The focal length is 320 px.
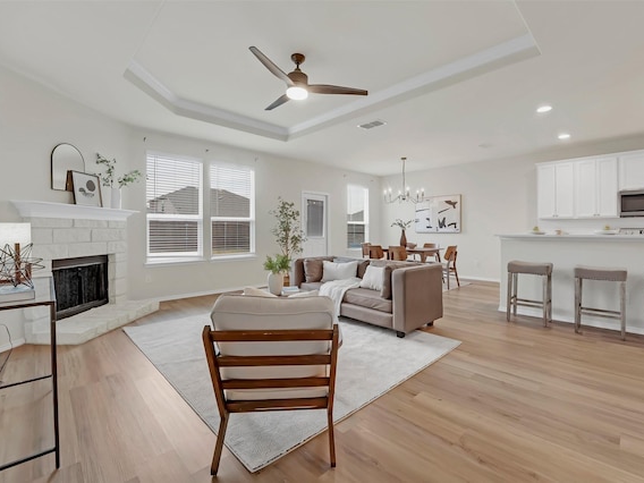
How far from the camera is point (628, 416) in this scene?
6.35 feet

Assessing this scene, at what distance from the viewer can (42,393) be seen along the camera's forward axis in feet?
7.77

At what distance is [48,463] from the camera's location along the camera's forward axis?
65.7 inches

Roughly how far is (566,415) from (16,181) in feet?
17.3

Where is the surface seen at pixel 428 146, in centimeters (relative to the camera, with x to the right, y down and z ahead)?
(201, -178, 594)

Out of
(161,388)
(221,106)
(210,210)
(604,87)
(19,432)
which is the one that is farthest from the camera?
(210,210)

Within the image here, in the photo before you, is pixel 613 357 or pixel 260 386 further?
pixel 613 357

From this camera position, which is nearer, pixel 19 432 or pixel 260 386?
pixel 260 386

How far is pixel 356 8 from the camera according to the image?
8.22 ft

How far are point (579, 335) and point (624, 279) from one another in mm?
738

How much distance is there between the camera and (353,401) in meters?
2.17

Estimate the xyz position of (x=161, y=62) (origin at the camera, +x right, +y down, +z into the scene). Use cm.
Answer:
(-167, -186, 340)

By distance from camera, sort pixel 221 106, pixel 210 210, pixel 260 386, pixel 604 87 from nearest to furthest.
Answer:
pixel 260 386, pixel 604 87, pixel 221 106, pixel 210 210

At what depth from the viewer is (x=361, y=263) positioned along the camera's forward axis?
458 centimetres

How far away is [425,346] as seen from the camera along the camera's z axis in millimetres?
3161

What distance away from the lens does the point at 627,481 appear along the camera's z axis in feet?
4.74

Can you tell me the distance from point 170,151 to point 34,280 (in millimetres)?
3387

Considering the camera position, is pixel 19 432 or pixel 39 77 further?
pixel 39 77

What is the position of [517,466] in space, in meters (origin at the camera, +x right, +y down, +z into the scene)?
(0.97, 1.12, 1.55)

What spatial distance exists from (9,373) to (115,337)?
0.95m

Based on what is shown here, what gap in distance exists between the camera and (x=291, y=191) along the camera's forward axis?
23.1 ft

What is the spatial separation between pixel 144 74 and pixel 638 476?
5.06m

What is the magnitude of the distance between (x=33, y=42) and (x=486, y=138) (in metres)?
5.92
